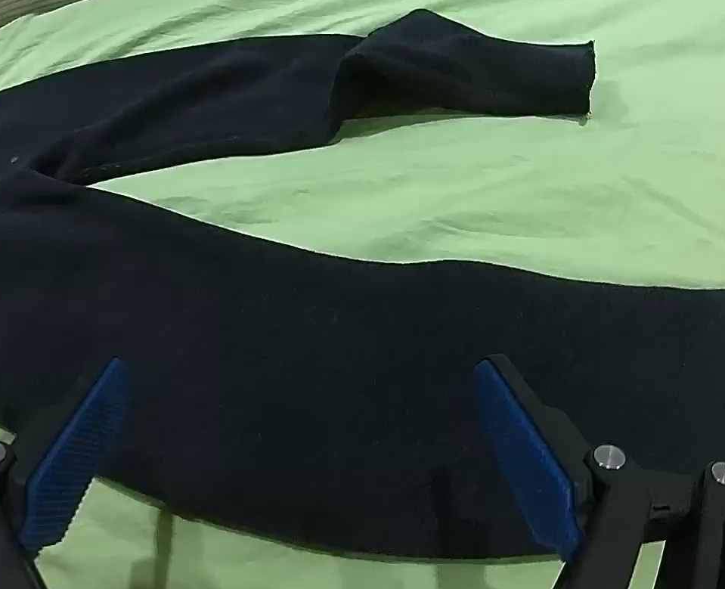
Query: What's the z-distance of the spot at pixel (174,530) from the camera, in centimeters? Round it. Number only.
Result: 15
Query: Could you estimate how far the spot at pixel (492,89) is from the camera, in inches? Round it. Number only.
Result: 11
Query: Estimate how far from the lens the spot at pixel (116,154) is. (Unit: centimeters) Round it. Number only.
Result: 26
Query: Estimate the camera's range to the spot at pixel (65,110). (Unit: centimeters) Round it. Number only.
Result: 29
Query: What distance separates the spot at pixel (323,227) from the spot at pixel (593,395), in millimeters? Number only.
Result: 150
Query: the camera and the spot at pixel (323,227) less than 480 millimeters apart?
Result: Yes
